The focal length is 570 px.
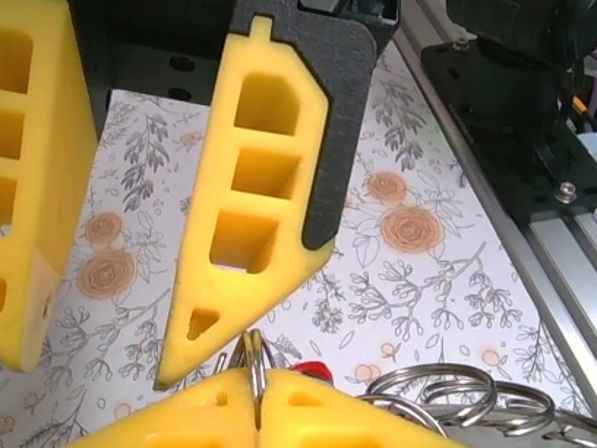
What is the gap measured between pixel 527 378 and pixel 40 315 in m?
0.279

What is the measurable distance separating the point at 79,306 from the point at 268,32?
0.303 metres

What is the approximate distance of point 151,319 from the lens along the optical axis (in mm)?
345

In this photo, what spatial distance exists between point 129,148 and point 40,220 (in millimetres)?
376

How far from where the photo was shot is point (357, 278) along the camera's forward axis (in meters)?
0.361

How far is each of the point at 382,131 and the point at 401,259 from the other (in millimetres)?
124

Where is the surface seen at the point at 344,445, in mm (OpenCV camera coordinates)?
(6, 28, 75)

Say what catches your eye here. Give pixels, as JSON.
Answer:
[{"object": "thin split ring", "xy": [256, 366]}]

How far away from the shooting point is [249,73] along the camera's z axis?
9.4 centimetres

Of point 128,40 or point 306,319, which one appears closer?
point 128,40

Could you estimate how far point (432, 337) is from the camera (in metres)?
0.333

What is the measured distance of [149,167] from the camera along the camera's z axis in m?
0.434

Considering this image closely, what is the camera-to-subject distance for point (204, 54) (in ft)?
0.441

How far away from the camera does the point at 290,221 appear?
96 mm

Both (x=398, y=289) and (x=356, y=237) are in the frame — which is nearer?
(x=398, y=289)

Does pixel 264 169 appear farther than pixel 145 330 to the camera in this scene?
No

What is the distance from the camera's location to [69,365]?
0.328 m

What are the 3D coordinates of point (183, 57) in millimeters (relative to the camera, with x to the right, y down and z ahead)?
(-28, -40, 135)
